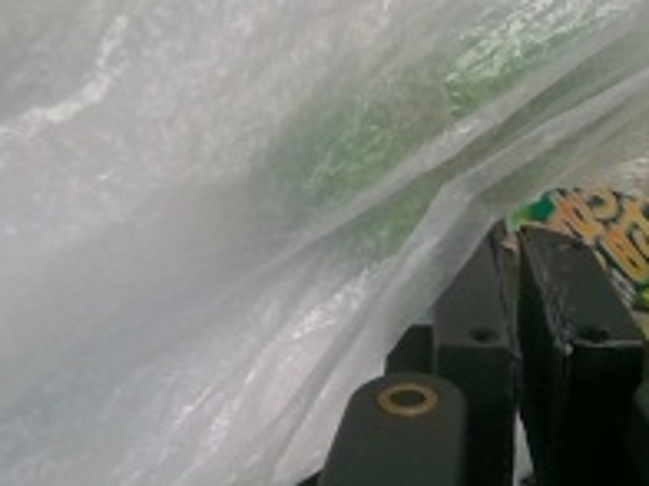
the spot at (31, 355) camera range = 159 mm
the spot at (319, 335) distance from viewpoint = 168 mm
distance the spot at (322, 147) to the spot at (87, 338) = 74 mm
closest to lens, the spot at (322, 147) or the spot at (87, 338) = The spot at (87, 338)
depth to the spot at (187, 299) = 168 mm
